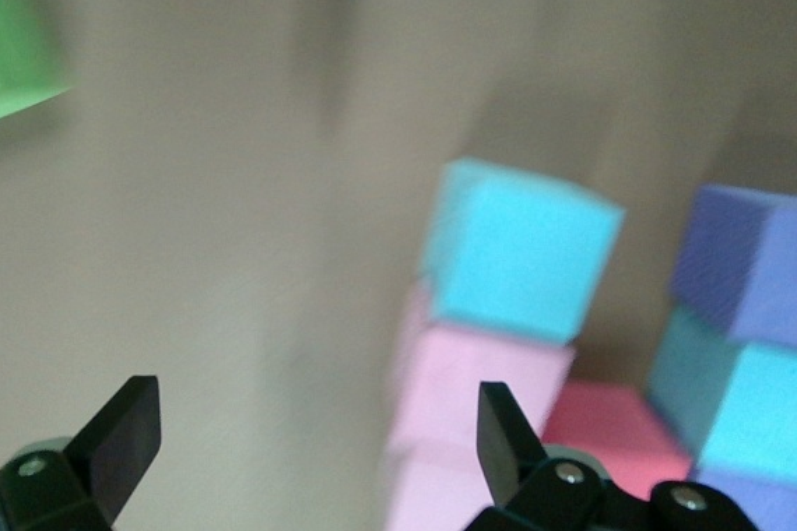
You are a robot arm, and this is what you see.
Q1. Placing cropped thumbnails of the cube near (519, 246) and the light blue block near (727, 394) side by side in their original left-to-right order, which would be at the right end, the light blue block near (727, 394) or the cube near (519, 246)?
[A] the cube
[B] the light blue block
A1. B

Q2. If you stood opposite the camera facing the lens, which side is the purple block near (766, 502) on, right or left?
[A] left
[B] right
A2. A

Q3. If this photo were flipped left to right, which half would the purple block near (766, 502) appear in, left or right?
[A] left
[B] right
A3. A

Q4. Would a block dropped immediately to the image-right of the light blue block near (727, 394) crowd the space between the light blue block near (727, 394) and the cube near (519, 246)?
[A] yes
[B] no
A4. B

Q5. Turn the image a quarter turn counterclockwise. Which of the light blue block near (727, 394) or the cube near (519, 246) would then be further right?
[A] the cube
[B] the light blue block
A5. B

